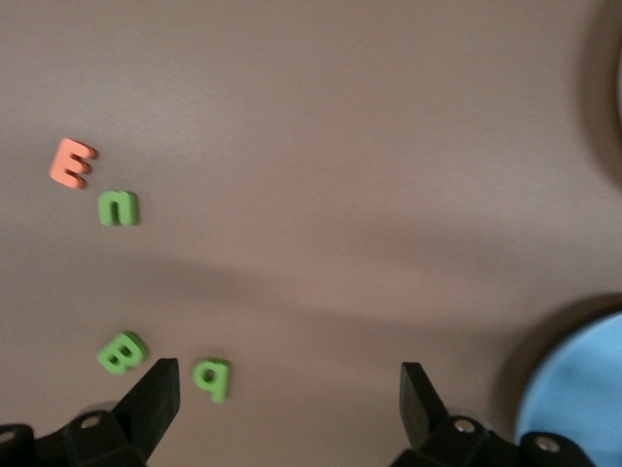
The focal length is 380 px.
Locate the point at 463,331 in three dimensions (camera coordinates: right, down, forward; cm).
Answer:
(11.4, 7.1, 28.7)

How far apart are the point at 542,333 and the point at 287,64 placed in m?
0.28

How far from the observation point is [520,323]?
28.6 centimetres

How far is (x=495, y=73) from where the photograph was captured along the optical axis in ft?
0.85

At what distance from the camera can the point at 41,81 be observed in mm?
263

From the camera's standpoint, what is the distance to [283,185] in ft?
0.89

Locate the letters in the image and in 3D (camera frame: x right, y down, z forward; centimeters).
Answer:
(118,206), at (-14.3, -2.3, 27.3)

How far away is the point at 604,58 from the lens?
259mm

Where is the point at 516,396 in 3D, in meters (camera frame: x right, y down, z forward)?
(0.159, 0.125, 0.294)

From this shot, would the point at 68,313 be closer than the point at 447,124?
No

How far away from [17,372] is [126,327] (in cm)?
9.6

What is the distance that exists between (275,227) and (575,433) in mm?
281

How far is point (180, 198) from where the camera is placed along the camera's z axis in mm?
274

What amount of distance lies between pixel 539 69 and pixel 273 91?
0.19 m

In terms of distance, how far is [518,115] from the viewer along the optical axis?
0.26m

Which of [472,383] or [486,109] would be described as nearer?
[486,109]

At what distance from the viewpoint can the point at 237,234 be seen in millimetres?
277
